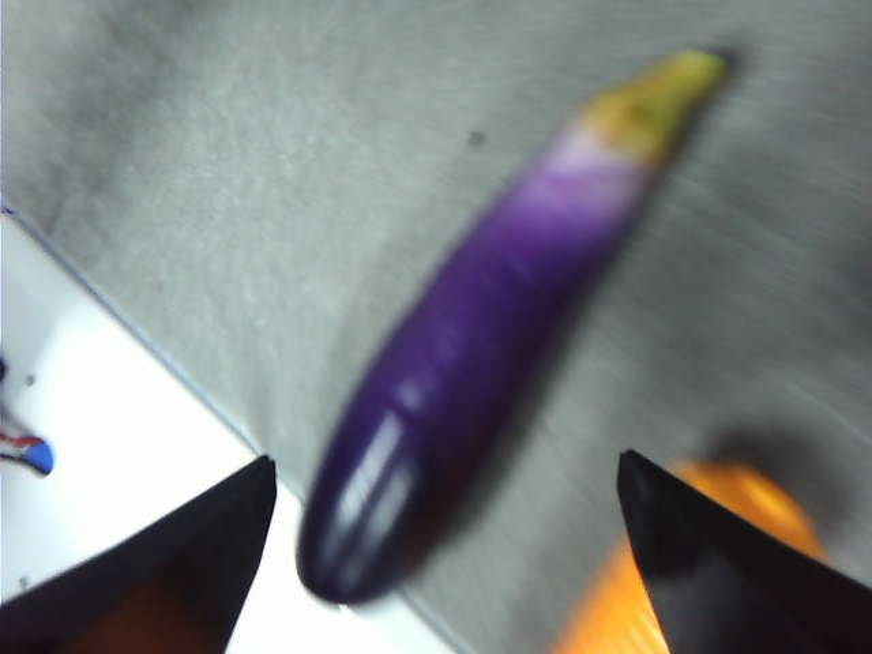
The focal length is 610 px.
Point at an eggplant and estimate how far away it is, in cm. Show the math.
Position in the image: (478, 341)
Endpoints: (313, 592), (641, 78)
Size in pixels = √((641 - 313)² + (592 - 78)²) = 610 px
Real size ≈ 18.8 cm
Depth = focal length · real size / size in pixels = 610 · 18.8 / 610 = 18.8 cm
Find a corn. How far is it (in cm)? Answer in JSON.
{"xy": [616, 608], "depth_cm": 16.4}
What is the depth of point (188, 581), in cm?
8.9
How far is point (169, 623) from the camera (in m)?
0.09
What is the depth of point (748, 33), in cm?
16.9
